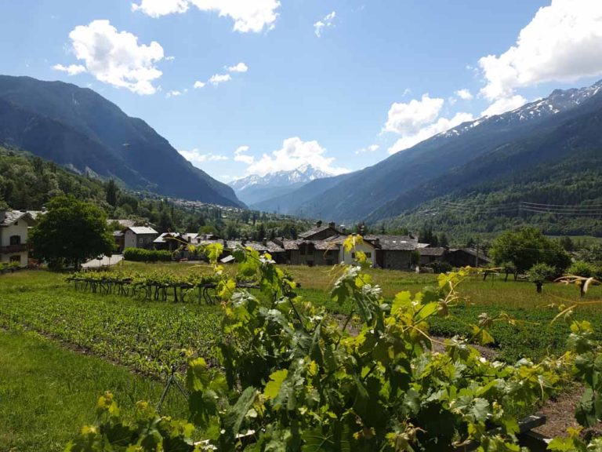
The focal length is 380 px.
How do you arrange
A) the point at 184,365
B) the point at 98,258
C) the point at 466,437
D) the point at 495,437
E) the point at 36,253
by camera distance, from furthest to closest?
the point at 98,258, the point at 36,253, the point at 184,365, the point at 466,437, the point at 495,437

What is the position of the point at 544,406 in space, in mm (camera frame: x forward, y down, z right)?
(10016, 4695, 6352)

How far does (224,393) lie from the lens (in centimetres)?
230

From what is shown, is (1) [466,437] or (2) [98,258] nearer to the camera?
(1) [466,437]

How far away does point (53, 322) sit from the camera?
1920cm

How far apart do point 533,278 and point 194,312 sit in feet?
129

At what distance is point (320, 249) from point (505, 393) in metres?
72.7

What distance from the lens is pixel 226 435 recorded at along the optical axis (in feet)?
6.61

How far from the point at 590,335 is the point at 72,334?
1886 cm

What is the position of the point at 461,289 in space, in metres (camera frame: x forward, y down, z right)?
(39.22, 6.45, 16.38)

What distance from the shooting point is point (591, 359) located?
209 cm

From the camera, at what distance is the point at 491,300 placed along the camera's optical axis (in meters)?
34.4

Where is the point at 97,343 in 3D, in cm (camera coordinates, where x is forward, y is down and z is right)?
(1526, 466, -809)

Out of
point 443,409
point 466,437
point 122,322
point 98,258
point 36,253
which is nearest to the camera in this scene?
point 443,409

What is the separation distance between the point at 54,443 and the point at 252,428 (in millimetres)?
7005

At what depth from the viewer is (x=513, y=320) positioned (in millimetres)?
2230

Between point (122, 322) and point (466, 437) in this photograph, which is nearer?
point (466, 437)

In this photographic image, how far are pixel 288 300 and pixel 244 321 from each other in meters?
0.32

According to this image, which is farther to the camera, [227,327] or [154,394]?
[154,394]

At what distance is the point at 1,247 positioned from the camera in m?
59.4

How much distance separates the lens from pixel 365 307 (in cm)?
194

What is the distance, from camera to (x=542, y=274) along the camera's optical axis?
146ft

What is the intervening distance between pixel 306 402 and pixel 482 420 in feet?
2.95
